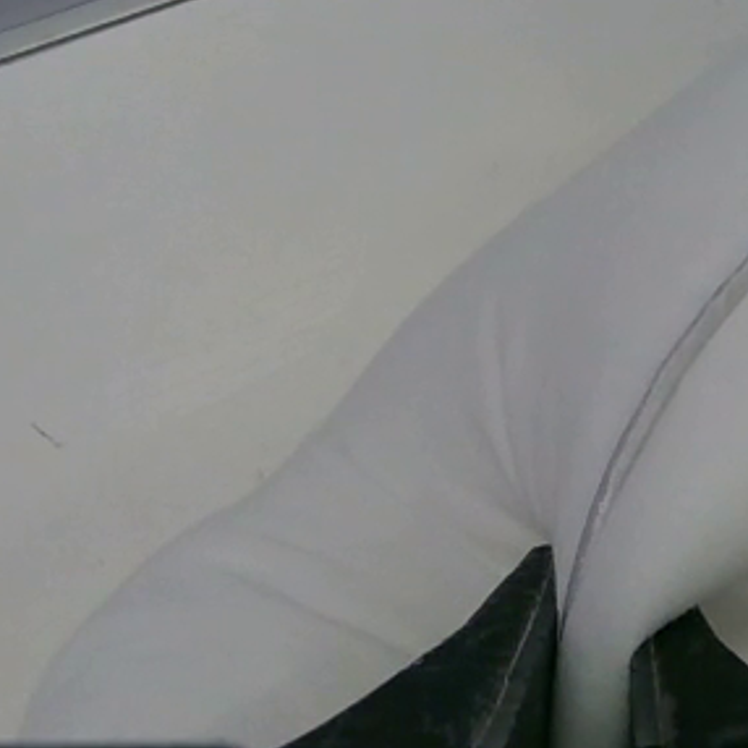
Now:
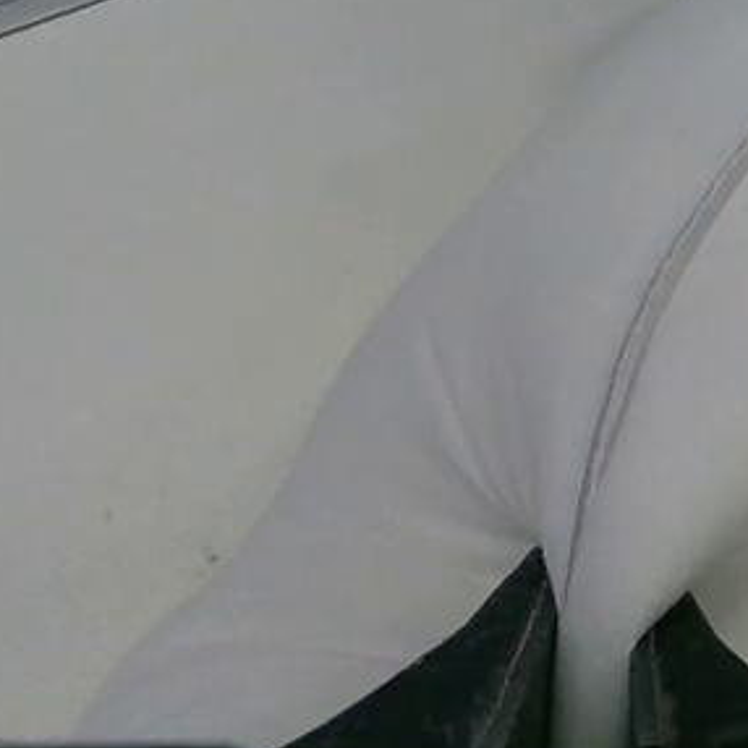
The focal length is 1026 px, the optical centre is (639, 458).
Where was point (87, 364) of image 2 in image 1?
[249, 328]
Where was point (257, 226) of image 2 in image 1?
[417, 200]
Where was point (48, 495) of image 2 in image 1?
[207, 453]
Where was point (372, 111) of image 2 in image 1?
[534, 90]
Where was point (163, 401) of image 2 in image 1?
[319, 368]
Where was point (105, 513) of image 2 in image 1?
[260, 475]
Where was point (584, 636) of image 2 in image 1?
moved
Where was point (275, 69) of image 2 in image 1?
[442, 43]
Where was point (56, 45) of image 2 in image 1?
[234, 11]
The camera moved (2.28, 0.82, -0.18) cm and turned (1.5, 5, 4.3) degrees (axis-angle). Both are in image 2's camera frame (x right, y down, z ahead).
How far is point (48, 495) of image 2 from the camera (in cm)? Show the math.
Same point in image 1: (207, 453)
Lens distortion: too large to triangulate
Depth ≈ 40.3 cm
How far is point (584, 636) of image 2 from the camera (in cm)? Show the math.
Same point in image 1: it moved, so can't triangulate
Depth ≈ 11.7 cm
